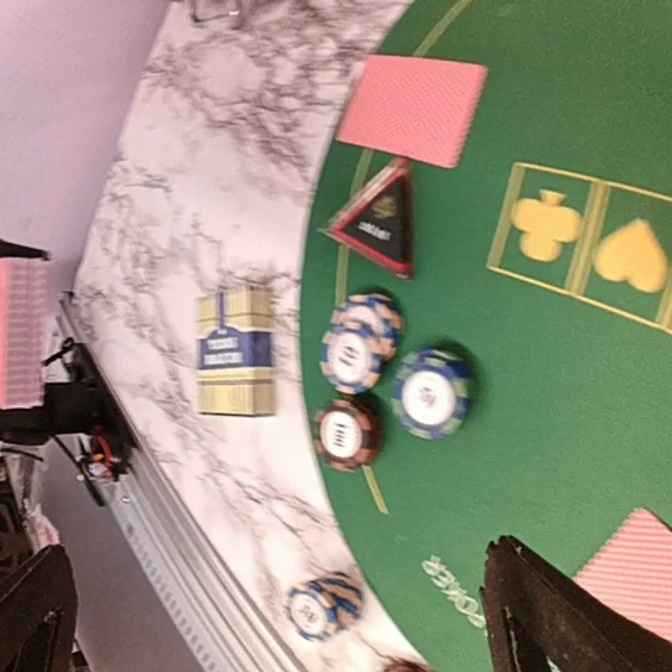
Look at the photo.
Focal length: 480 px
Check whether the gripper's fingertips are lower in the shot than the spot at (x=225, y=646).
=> no
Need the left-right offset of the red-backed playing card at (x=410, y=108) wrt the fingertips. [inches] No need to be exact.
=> right 3 inches
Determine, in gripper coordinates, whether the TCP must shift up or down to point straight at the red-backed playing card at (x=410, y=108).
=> up
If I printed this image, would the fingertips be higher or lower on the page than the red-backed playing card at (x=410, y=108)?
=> lower
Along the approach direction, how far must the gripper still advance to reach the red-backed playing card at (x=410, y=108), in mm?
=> 223 millimeters
